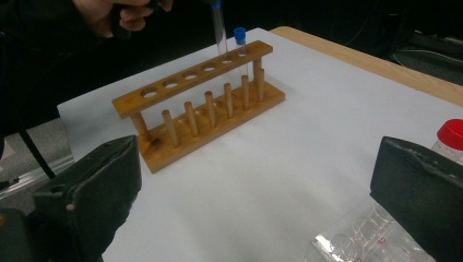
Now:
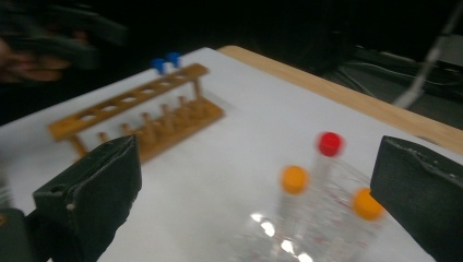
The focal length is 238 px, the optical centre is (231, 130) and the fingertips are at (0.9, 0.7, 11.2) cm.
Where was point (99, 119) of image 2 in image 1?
[163, 96]
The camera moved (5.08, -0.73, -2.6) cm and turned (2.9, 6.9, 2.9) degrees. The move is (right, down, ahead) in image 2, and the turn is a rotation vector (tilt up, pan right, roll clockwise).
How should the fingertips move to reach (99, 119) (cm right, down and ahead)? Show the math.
Match in image 1: (163, 96)
Lens distortion: small
With the camera's turn undone = (163, 96) rotated by (-2.9, -6.9, -2.9) degrees = (130, 111)
Disparity in x = 130 - 99 = 31 px
Pixels from centre = 130 - 231 = -101 px
Depth = (focal length * move right - pixels from centre * move ahead) / disparity = (238 * 5.08 - (-101) * (-2.6)) / 31 = (1209.04 - 262.6) / 31 = 946.44 / 31 = 30.5 cm
Right of the camera = (x - centre x) * depth / focal length = (99 - 231) * 30.5 / 238 = -16.9 cm
Down from the camera = (y - centre y) * depth / focal length = (119 - 130) * 30.5 / 238 = -1.4 cm
Offset = (right, down, depth) - fingertips = (-16.9, -1.4, 30.5) - (0.9, 0.7, 11.2) = (-17.8, -2.1, 19.3) cm
Would closing now pinch that exact spot? no
